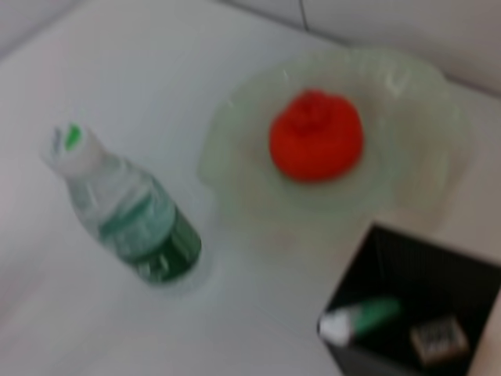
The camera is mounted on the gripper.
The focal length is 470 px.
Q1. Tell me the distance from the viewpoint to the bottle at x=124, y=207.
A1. Maybe 31.2 cm.

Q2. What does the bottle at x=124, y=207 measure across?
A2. Looks like 6.0 cm.

